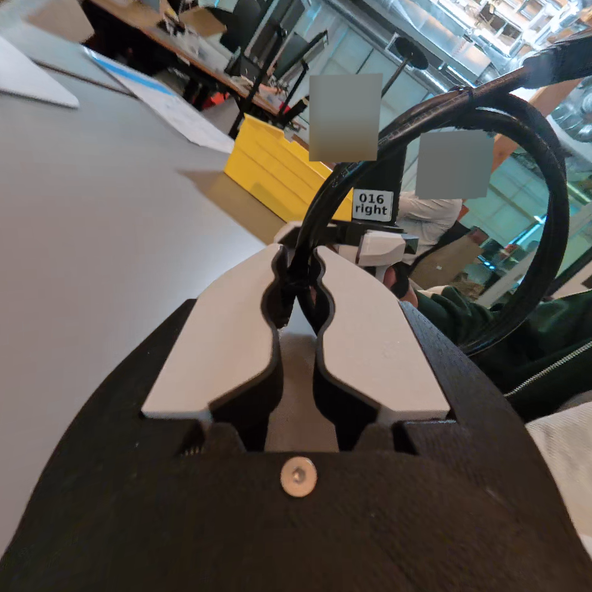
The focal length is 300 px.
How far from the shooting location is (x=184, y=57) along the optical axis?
2006 millimetres

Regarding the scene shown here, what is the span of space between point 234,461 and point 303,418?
18.0cm

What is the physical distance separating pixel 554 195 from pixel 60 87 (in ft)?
1.708

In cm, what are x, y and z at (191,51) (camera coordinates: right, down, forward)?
(-81.5, -193.6, 223.6)

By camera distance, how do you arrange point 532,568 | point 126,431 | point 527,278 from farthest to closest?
1. point 527,278
2. point 126,431
3. point 532,568

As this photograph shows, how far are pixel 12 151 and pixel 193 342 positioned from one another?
0.285 meters

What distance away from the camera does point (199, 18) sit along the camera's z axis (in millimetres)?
2085

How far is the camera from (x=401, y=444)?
6.4 cm

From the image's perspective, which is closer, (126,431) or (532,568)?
(532,568)

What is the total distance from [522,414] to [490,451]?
1.197ft

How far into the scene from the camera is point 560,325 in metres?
0.353

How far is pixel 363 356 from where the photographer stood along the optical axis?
0.077 m

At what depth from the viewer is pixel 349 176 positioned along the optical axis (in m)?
0.107

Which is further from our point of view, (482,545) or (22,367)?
(22,367)

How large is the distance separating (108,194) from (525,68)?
0.309 m

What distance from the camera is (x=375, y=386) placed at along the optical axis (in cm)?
7.0

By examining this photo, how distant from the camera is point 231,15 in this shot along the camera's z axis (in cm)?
204.8

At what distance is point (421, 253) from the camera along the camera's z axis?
212.2cm

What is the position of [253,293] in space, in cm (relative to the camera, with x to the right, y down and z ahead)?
(-1.3, -0.1, 9.8)

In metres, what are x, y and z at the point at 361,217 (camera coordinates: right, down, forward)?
(0.068, -0.082, 0.301)

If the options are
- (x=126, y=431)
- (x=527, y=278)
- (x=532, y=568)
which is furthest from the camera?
(x=527, y=278)

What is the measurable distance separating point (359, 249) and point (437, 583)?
0.472 feet
